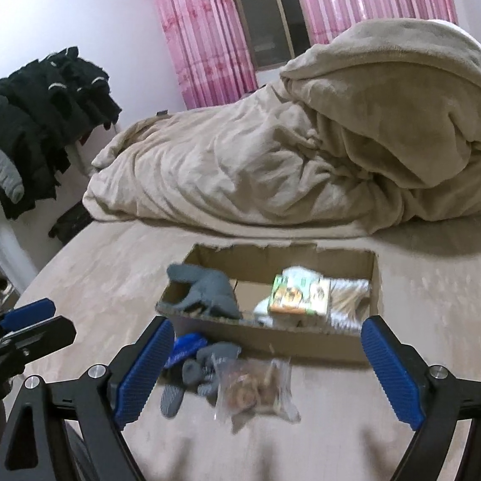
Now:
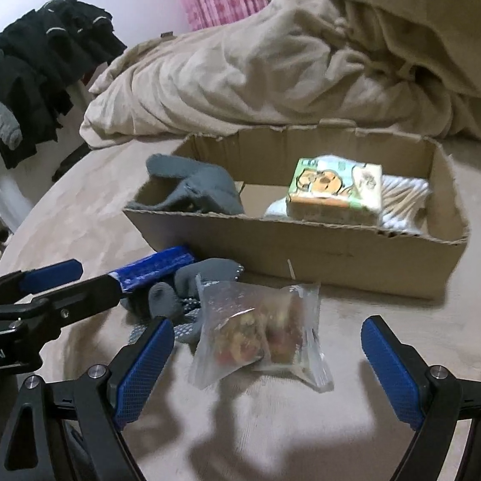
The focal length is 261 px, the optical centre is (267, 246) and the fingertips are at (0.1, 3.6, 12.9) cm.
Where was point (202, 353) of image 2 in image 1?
[219, 402]
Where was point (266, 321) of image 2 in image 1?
[257, 382]
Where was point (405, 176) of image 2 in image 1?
[352, 277]
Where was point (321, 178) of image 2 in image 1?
[289, 293]
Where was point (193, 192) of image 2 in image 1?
[206, 302]
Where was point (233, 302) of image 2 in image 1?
[237, 372]
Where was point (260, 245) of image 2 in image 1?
[251, 336]
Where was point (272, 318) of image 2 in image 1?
[260, 380]
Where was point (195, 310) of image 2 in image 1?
[210, 374]
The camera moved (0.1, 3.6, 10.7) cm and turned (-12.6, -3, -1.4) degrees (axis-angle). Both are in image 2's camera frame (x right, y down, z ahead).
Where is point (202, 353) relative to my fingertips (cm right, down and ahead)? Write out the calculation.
Same point in image 1: (219, 402)
Lens distortion: too large to triangulate
Estimated depth ≈ 13.2 cm
Right of the camera ≈ -3.6 cm
Down from the camera ≈ 5.9 cm
Offset = (right, down, depth) - fingertips = (-3.6, 5.9, 13.2) - (0.1, 3.6, 12.9) = (-3.7, 2.3, 0.3) cm
Between the fingers? no
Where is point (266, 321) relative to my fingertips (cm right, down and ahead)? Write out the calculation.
Same point in image 1: (257, 382)
Lens distortion: too large to triangulate
Estimated depth ≈ 14.4 cm
Right of the camera ≈ 0.0 cm
Down from the camera ≈ 4.3 cm
Offset = (right, down, depth) - fingertips = (0.0, 4.3, 14.4) - (0.1, 3.6, 12.9) = (-0.1, 0.7, 1.5) cm
Between the fingers? maybe
